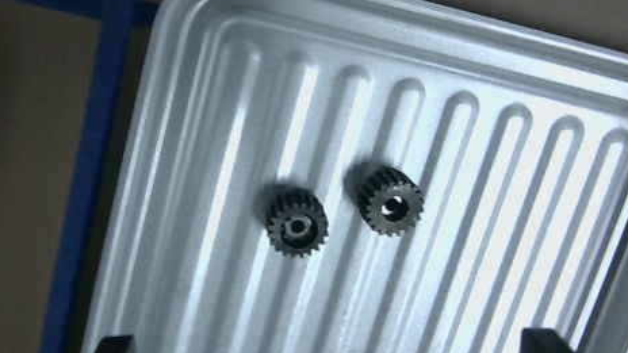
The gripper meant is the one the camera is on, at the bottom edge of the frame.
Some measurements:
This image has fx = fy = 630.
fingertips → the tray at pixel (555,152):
128 mm.
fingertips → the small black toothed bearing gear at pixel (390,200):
82 mm.
